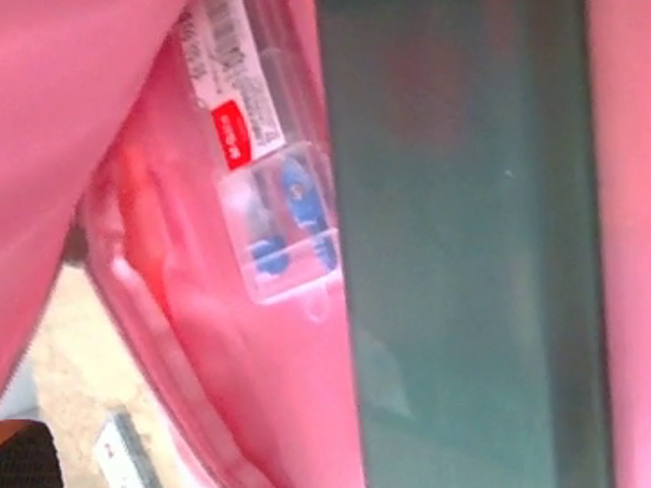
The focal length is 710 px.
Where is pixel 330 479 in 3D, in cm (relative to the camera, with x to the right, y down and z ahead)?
(0.2, 7.7, 23.6)

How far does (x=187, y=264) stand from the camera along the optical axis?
0.266 metres

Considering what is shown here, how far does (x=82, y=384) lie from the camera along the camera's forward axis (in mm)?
570

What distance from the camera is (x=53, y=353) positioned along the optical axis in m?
0.610

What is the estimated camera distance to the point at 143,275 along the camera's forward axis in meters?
0.269

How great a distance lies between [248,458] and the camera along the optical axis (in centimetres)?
25.1

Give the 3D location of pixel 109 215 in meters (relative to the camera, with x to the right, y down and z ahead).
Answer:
(-0.081, -0.011, 0.271)

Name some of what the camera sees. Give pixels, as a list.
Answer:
- dark green pencil case (467, 168)

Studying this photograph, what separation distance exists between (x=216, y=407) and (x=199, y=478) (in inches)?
0.95

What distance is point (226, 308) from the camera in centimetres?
25.9

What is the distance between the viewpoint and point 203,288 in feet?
0.864

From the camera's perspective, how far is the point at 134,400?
19.67 inches
